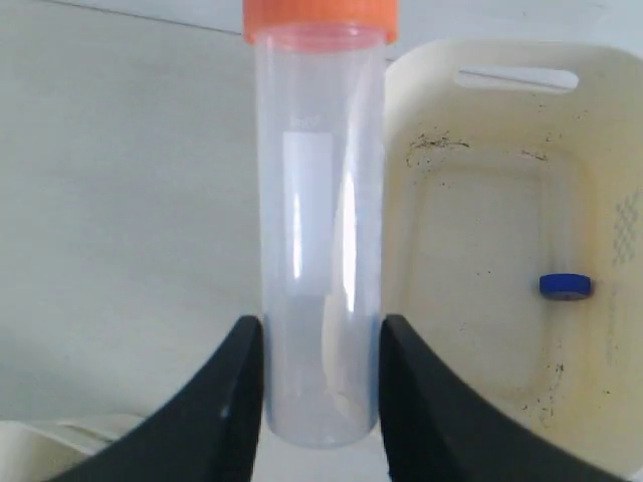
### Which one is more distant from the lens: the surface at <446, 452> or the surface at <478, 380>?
The surface at <478, 380>

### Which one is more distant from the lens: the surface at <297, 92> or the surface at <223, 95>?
The surface at <223, 95>

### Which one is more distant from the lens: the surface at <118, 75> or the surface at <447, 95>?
The surface at <118, 75>

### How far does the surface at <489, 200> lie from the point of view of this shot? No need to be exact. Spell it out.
Forty-two centimetres

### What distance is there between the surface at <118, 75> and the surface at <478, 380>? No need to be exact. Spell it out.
Forty-six centimetres

